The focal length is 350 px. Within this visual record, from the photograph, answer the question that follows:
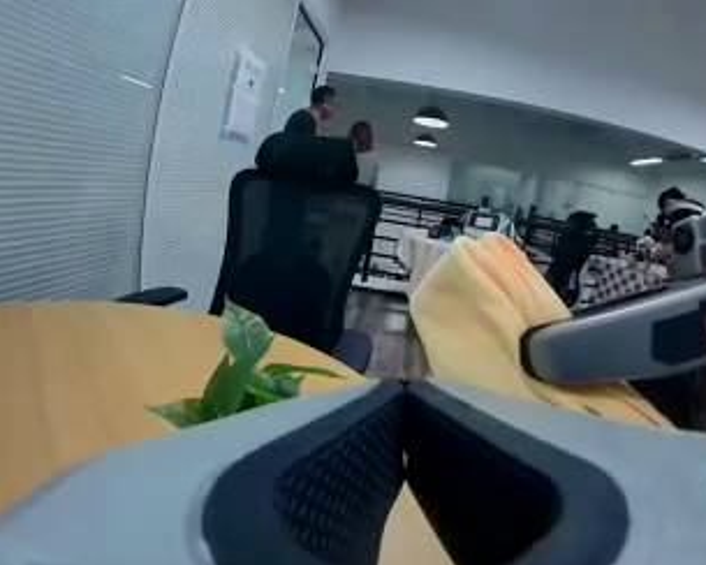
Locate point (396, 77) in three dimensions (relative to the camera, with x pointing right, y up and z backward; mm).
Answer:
(394, 1997, -3013)

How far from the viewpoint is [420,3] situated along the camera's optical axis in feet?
8.777

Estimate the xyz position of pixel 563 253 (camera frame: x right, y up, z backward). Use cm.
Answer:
(173.2, 19.1, -256.9)

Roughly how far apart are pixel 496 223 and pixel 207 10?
7.399 ft

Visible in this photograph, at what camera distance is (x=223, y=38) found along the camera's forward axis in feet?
4.649

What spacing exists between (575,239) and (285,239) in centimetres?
244.8

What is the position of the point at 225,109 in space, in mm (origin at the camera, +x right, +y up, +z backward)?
(-696, 879, -1668)

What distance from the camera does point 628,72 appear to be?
2499mm

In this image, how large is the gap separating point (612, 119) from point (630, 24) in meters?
1.096

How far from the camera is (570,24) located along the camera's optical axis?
244.6 cm

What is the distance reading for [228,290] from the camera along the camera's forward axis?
45.83 inches

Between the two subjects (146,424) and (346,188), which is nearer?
(146,424)

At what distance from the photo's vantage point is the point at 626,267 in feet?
7.911

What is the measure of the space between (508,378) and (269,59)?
239.8cm

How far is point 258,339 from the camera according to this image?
35.2 centimetres

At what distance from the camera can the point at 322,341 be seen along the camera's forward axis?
1.105 meters

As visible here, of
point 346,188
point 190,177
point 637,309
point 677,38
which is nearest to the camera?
point 637,309

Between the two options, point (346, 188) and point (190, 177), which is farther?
point (190, 177)

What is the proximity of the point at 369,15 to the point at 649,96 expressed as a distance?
312.4cm

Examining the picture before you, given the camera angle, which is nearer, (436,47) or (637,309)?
(637,309)

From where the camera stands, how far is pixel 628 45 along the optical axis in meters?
2.378

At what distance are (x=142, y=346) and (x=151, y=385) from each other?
0.132m

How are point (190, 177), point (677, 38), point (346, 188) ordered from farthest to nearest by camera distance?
1. point (677, 38)
2. point (190, 177)
3. point (346, 188)
